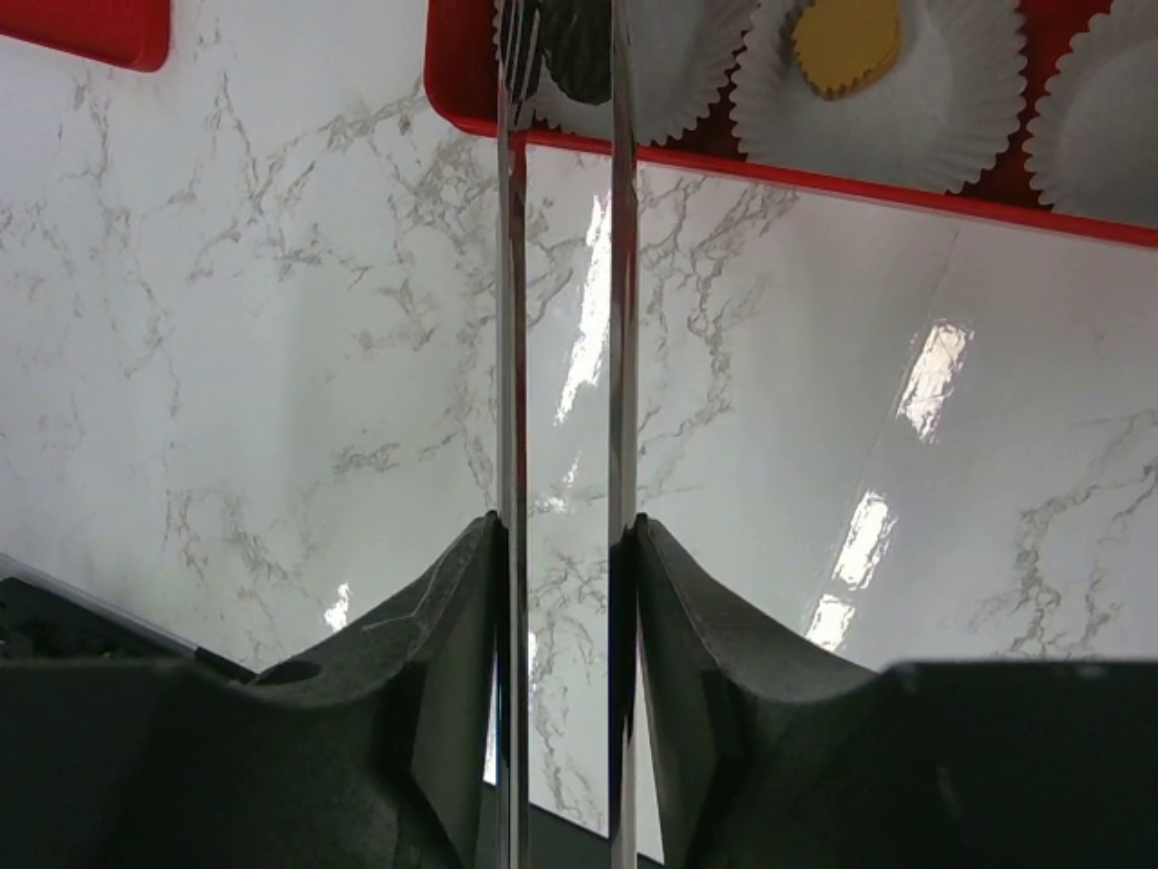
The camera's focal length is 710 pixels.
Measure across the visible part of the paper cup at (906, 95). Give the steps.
True size ≈ 7.5 cm
Opposite edges: (733, 95), (1021, 95)
Size in the image = 1021 − 733 = 288 px
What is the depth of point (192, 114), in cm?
30.0
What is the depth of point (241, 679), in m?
0.391
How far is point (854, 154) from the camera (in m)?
0.217
